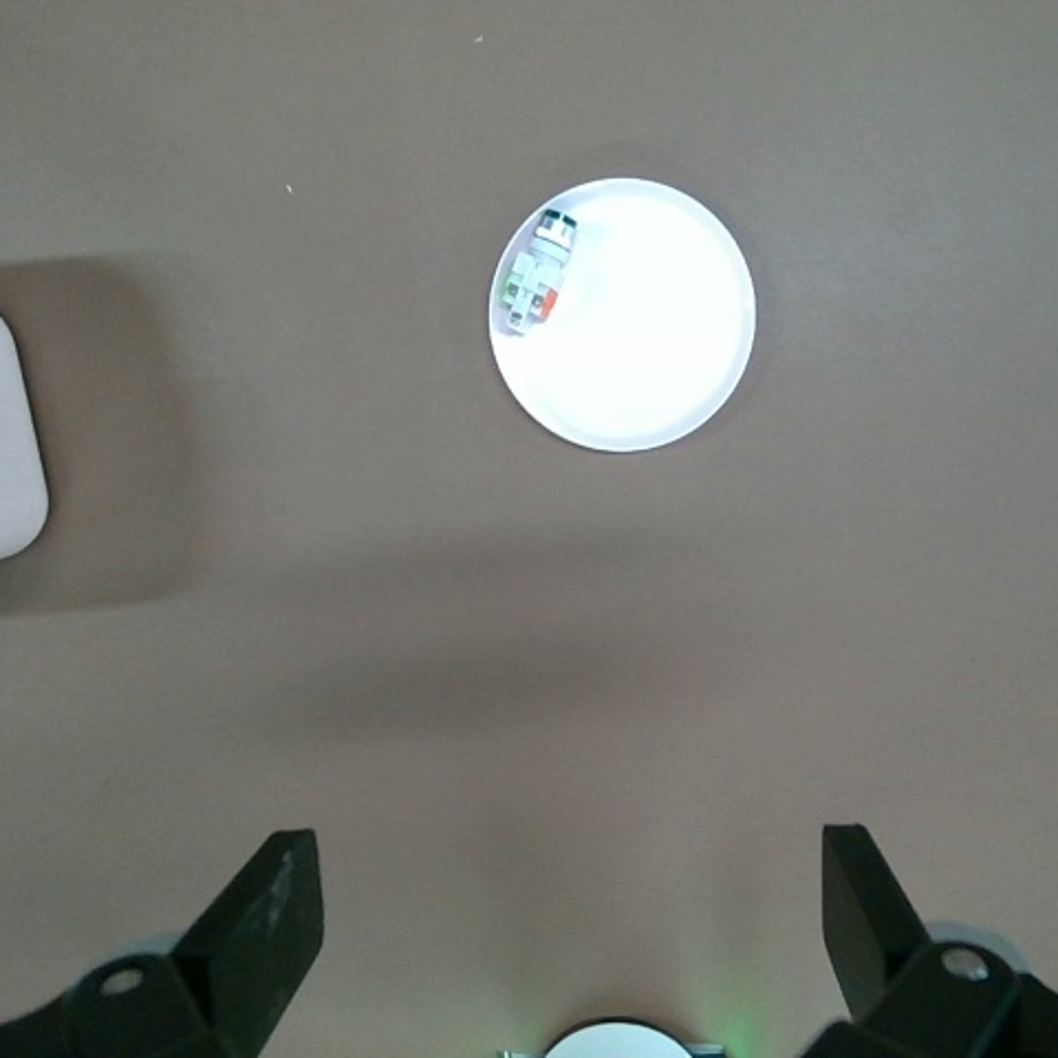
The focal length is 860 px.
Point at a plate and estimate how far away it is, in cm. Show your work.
Location: (638, 353)
Endpoints: (622, 179), (622, 450)
Apparent span = 450 − 179 = 271 px
True span ≈ 18.4 cm
Distance from the camera = focal length × true span ÷ apparent span = 860 × 18.4 ÷ 271 = 58.4 cm
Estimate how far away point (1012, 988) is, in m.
0.099
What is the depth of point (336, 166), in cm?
59.3
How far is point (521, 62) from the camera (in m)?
0.578
